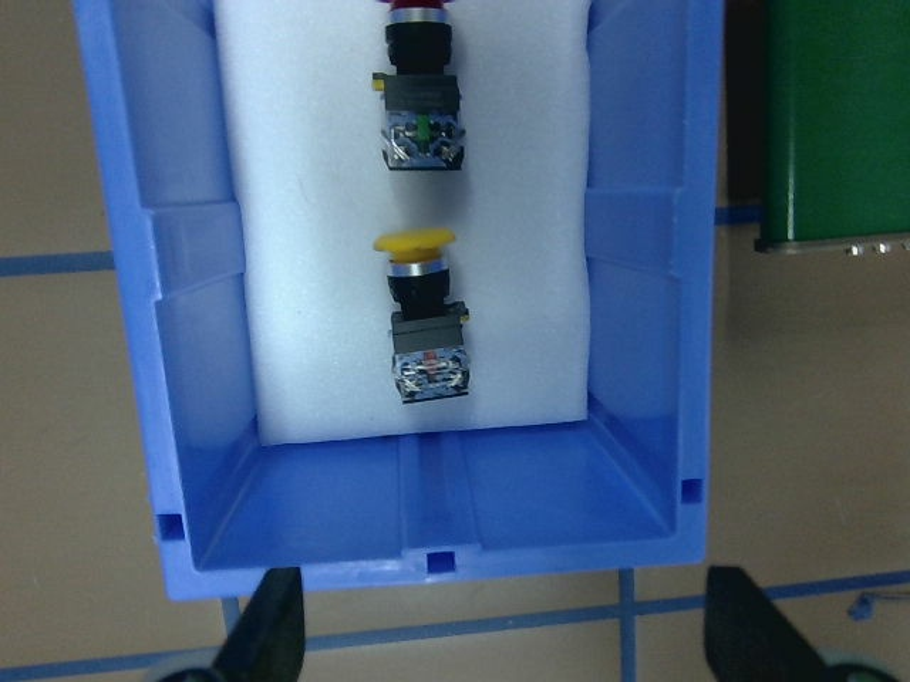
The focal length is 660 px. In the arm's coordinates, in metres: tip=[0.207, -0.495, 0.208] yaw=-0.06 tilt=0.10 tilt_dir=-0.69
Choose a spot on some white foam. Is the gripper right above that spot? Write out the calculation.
White foam: pixel (317, 192)
Spot straight below the gripper: (455, 392)
Error right in the image ~ -0.066 m
Error up in the image ~ 0.103 m
Image right, in the arm's axes = (cos(yaw), sin(yaw)) = (cos(-0.06), sin(-0.06)) = (0.998, -0.060)
Image up, in the arm's axes = (-sin(yaw), cos(yaw)) = (0.060, 0.998)
Move = error right * image right + error up * image up = -0.066 * (0.998, -0.060) + 0.103 * (0.060, 0.998) = (-0.060, 0.107) m
New position = tip + move = (0.207, -0.495) + (-0.060, 0.107) = (0.147, -0.388) m
Distance to move = sqrt((-0.060)**2 + 0.107**2) = 0.123 m
Lined up (within 0.02 m)? 0.123 >= 0.02, so no
